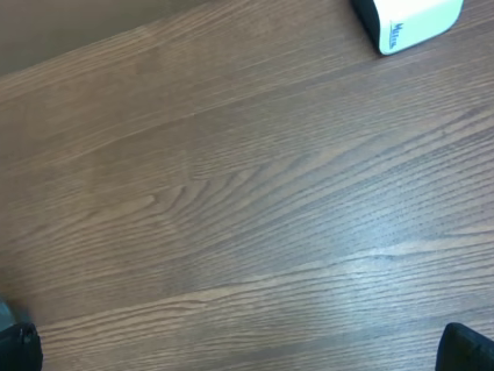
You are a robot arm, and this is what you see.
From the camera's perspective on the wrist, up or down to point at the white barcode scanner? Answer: up
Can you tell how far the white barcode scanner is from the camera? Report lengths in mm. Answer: 390
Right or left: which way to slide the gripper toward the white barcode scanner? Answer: right
